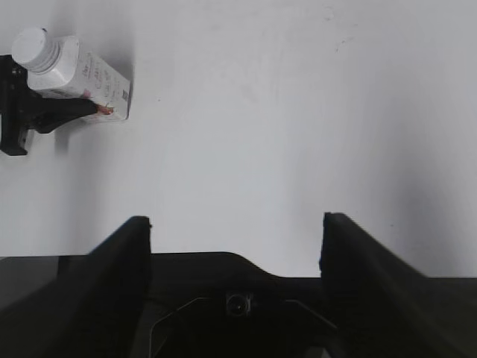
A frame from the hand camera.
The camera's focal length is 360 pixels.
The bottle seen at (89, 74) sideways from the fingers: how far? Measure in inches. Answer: left by 5.6
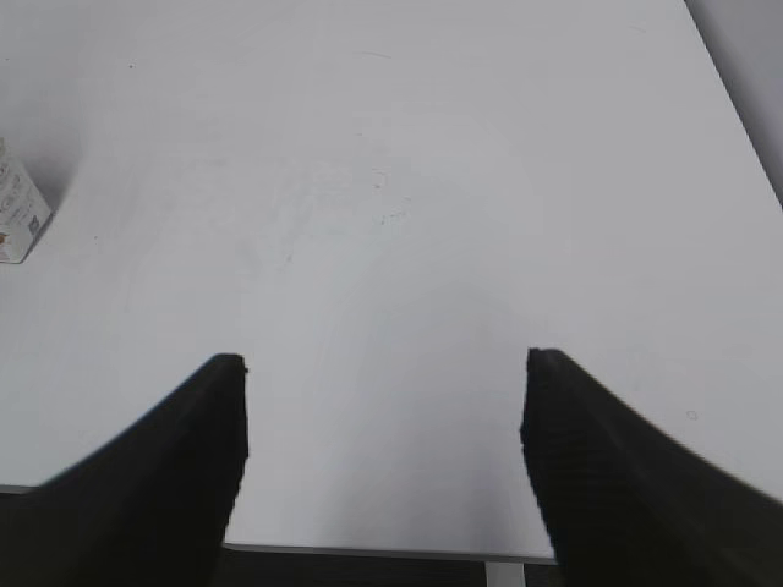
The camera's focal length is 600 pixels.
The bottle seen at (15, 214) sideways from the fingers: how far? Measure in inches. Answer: left by 9.5
